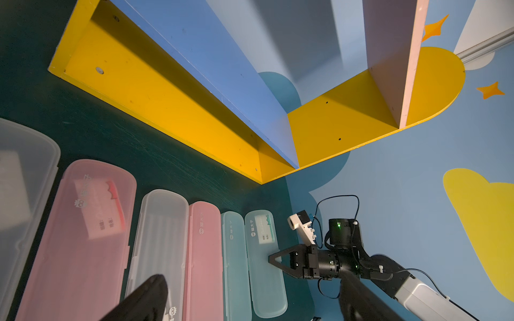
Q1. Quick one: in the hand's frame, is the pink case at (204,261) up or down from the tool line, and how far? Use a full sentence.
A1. The up/down offset of the pink case at (204,261) from the tool axis, in the gripper frame, is 7.1 in down.

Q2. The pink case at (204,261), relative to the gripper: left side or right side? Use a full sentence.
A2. In the photo, the pink case at (204,261) is found to the left of the gripper.

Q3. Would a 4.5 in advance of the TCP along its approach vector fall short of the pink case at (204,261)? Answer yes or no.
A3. Yes.

